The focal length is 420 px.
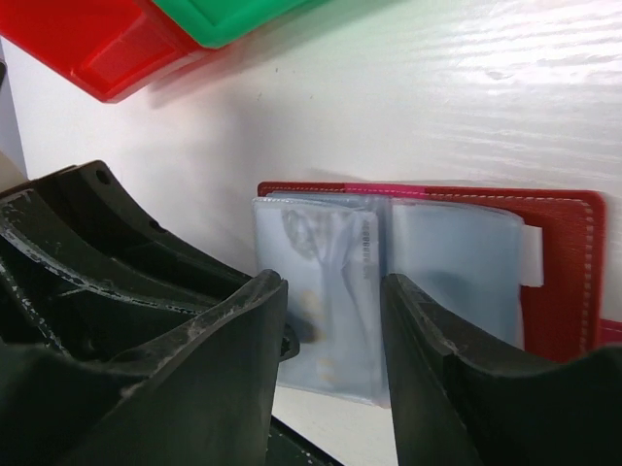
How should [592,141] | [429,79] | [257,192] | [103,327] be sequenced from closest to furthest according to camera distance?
[592,141] → [429,79] → [103,327] → [257,192]

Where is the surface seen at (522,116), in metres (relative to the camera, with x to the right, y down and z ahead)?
(0.068, -0.038, 0.129)

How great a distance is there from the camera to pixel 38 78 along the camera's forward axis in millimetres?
447

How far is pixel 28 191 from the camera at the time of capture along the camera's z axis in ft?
0.529

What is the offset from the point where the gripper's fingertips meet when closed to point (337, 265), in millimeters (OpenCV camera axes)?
(4, -4, 22)

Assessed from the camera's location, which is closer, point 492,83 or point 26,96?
point 492,83

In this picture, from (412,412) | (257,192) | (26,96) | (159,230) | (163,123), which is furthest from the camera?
(26,96)

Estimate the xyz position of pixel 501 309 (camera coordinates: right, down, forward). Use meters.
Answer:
(0.065, 0.026, 0.138)

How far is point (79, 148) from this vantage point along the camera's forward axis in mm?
404

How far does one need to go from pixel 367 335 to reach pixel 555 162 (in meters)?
0.098

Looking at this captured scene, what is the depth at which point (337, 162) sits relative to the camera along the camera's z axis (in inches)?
7.39

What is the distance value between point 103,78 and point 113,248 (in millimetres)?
118

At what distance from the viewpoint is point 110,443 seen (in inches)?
1.78

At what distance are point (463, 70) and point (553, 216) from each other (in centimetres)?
5.8

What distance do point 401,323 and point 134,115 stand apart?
0.281 m

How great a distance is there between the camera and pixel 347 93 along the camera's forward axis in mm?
176

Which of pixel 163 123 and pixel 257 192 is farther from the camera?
pixel 163 123

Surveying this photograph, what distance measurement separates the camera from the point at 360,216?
0.162 m

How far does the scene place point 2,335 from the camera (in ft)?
0.509

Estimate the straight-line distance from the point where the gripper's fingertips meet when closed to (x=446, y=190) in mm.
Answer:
54

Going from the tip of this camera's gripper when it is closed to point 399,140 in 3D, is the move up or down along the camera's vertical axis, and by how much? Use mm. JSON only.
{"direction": "up", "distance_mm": 54}

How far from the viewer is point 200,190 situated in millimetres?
272

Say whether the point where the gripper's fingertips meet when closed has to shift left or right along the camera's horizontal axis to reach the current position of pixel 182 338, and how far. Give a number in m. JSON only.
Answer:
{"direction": "left", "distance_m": 0.034}

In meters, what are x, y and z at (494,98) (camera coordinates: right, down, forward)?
(0.061, -0.045, 0.134)

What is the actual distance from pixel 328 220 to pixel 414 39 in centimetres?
7.5

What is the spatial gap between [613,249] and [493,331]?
0.046m
